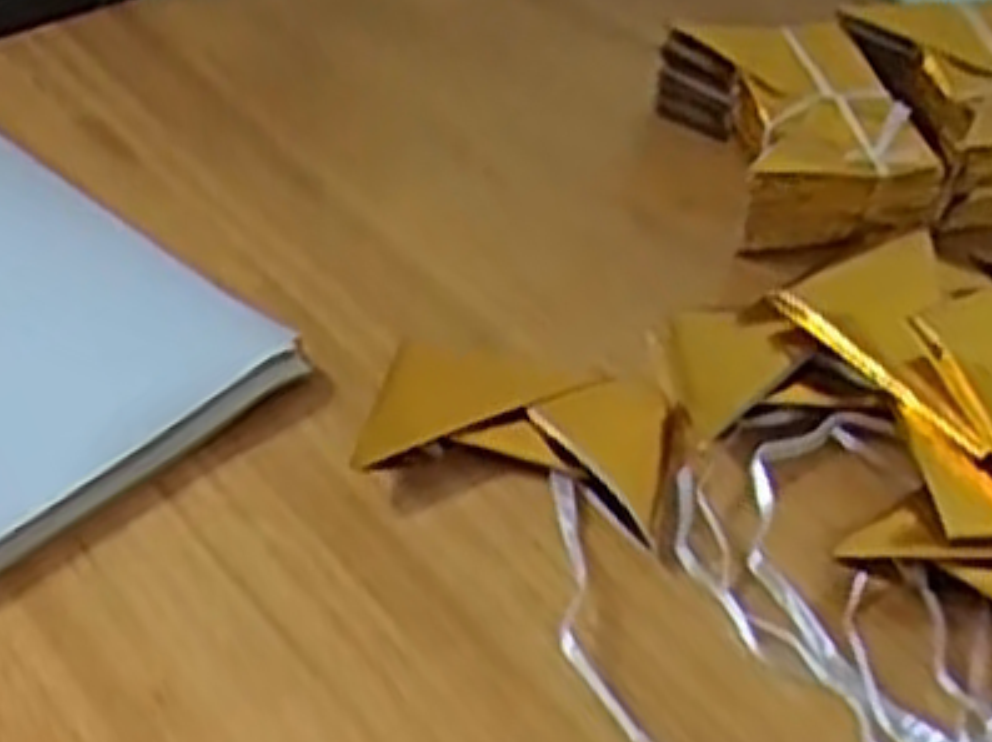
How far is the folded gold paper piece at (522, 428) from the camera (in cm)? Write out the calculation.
Opposite edges: (378, 391), (664, 468)
Actual size ≈ 9.7 cm
Size in the image = sqrt((664 - 378)^2 + (468 - 391)^2) = 296 px
Focal length ≈ 1620 px
Distance from the camera = focal length * actual size / size in the image = 1620 * 9.7 / 296 = 53.1 cm
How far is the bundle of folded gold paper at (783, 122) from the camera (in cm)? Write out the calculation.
Opposite edges: (658, 113), (910, 113)
Actual size ≈ 10.1 cm
Size in the image = 910 - 658 = 252 px
Distance from the camera = focal length * actual size / size in the image = 1620 * 10.1 / 252 = 64.9 cm
